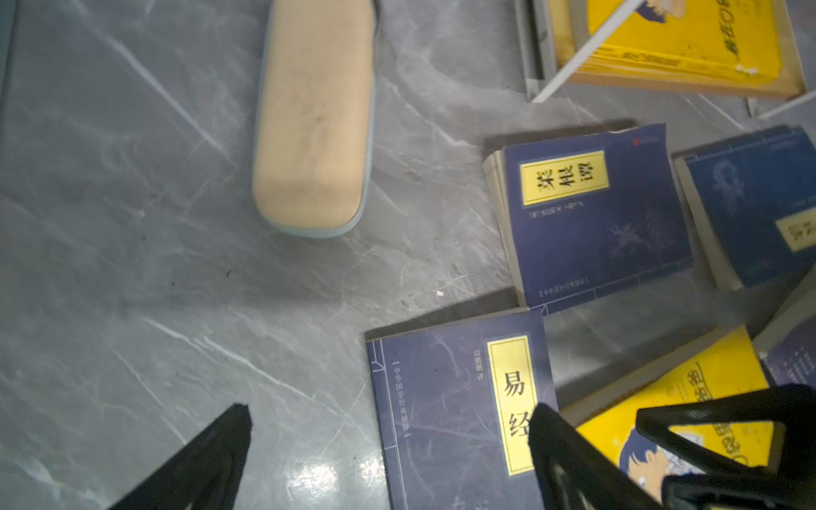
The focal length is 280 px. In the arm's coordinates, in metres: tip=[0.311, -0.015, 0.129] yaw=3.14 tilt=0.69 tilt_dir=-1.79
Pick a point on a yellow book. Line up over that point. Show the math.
Yellow book: pixel (723, 372)
Going straight down, the gripper lands at: (360, 366)
Offset right in the picture ≈ 0.307 m
Offset up in the picture ≈ -0.013 m
Picture right, in the arm's axes = (cos(yaw), sin(yaw)) = (cos(3.14), sin(3.14)) = (-1.000, 0.002)
Picture up, in the arm's axes = (-sin(yaw), cos(yaw)) = (-0.002, -1.000)
Move = offset right × picture right + offset up × picture up = 0.307 × (-1.000, 0.002) + (-0.013) × (-0.002, -1.000) = (-0.307, 0.014) m
Target = tip + move = (0.311, -0.015) + (-0.307, 0.014) = (0.004, -0.001) m
Length of the move = √((-0.307)² + 0.014²) = 0.307 m
Lined up already (within 0.02 m)? 0.307 ≥ 0.02, so no
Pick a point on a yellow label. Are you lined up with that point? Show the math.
Yellow label: pixel (570, 176)
Going straight down, the gripper lands at: (360, 366)
Offset right in the picture ≈ 0.174 m
Offset up in the picture ≈ 0.141 m
Picture right, in the arm's axes = (cos(yaw), sin(yaw)) = (cos(3.14), sin(3.14)) = (-1.000, 0.002)
Picture up, in the arm's axes = (-sin(yaw), cos(yaw)) = (-0.002, -1.000)
Move = offset right × picture right + offset up × picture up = 0.174 × (-1.000, 0.002) + 0.141 × (-0.002, -1.000) = (-0.174, -0.141) m
Target = tip + move = (0.311, -0.015) + (-0.174, -0.141) = (0.137, -0.156) m
Length of the move = √((-0.174)² + (-0.141)²) = 0.224 m
Lined up (within 0.02 m)? 0.224 ≥ 0.02, so no
